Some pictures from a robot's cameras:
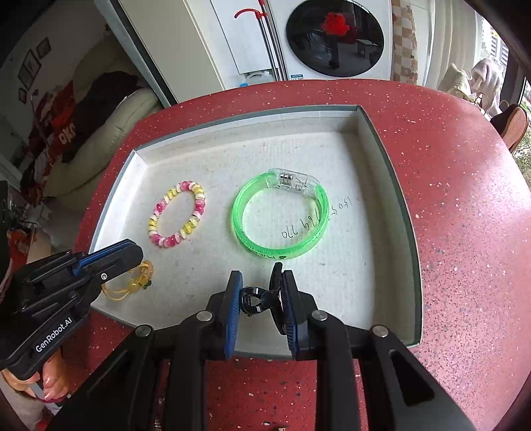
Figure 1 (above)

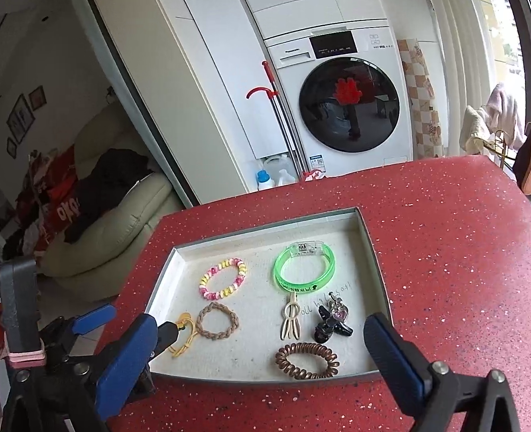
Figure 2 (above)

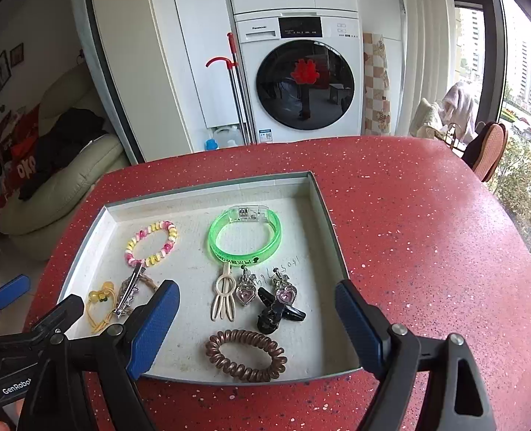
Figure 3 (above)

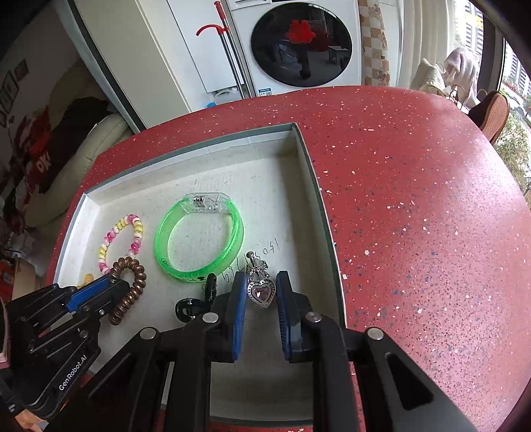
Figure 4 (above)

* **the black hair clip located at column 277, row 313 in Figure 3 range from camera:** 6.3 inches
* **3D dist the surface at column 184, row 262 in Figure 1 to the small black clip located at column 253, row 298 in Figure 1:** 3.2 inches
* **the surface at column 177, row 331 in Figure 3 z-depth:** 6.7 inches
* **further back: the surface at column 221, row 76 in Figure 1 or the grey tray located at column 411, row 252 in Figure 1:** the surface at column 221, row 76 in Figure 1
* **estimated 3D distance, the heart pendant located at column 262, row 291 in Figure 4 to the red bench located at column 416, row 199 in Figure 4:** 5.9 inches
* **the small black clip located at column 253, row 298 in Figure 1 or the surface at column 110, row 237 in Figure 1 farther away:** the surface at column 110, row 237 in Figure 1
